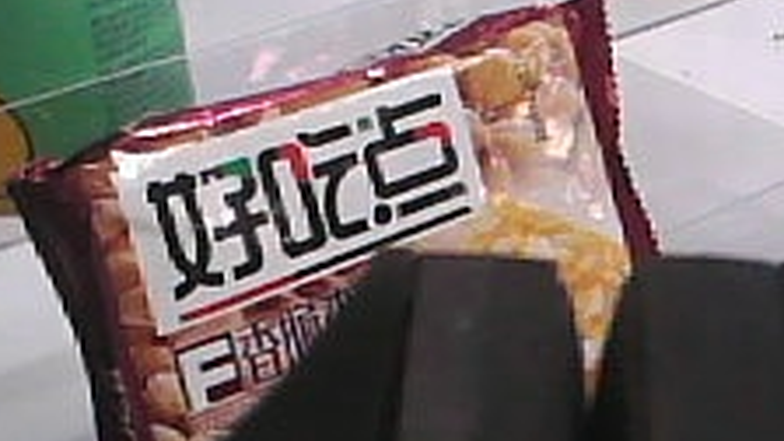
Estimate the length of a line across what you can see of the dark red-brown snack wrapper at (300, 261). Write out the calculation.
Physical span ≈ 13.3 cm
Endpoints: (77, 335), (622, 155)
Span in pixels = sqrt((622 - 77)^2 + (335 - 155)^2) = 574 px
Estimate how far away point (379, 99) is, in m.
0.37
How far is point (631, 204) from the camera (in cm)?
41.8
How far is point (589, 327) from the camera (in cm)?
40.1
